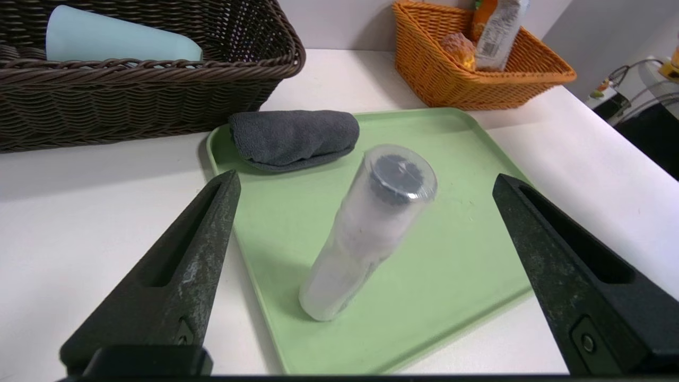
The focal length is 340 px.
In this picture, how far from the camera is point x=581, y=211 (centimeters)? Number only.
Answer: 46.4
In this picture, how far from the camera is point x=148, y=113 (centimeters)? Number only.
Answer: 29.1
In this picture, how far from the camera is point x=372, y=303 (centimeters)? Number only.
Answer: 28.3
In this picture, how far from the camera is point x=127, y=343 (centimeters)? Number only.
Answer: 6.1
In this picture, how far from the camera is point x=406, y=291 (centimeters)? Number only.
Answer: 30.0
In this picture, how far from the camera is point x=486, y=235 (centimeters)? Number only.
Answer: 37.5
Estimate the distance from the camera to point x=410, y=98. Use centimeters. Number only.
Answer: 52.0
what's the real distance point x=406, y=291 to point x=372, y=303
Use centimeters. Number only.
Answer: 3.6
